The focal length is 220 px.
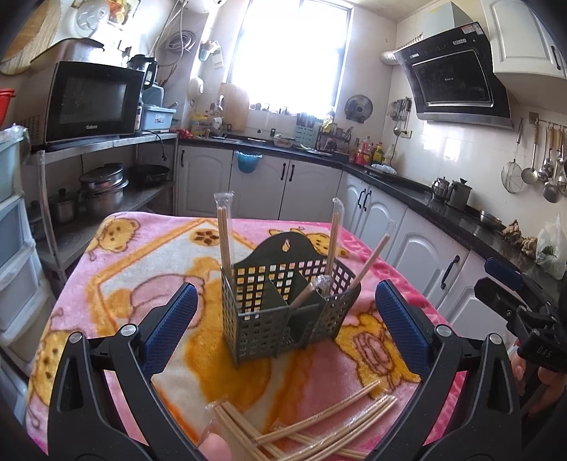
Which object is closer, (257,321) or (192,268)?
(257,321)

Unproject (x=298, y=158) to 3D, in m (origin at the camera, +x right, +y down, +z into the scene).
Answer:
(0.109, -0.484, 1.519)

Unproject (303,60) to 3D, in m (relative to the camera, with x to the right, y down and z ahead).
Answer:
(0.212, -1.686, 1.752)

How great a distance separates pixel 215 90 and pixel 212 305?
6.671 feet

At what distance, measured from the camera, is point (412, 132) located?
59.07 inches

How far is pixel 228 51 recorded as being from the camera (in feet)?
5.146

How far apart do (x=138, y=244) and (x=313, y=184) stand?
134.8cm

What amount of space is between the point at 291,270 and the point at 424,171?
1.568 m

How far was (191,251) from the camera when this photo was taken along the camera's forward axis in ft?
1.530

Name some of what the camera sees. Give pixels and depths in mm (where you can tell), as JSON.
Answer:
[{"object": "dark green slotted utensil caddy", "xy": [284, 301], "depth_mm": 240}, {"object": "pink bear blanket", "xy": [117, 266], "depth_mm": 349}, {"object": "microwave", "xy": [89, 103]}]

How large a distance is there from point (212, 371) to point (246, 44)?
8.153 feet

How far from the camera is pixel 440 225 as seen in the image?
0.619 meters

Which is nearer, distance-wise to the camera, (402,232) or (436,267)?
(436,267)

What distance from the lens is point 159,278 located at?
0.359 metres

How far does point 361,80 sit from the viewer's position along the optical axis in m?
1.760

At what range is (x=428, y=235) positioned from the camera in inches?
27.06

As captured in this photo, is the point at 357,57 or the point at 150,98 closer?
the point at 150,98

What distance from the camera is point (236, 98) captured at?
69.20 inches
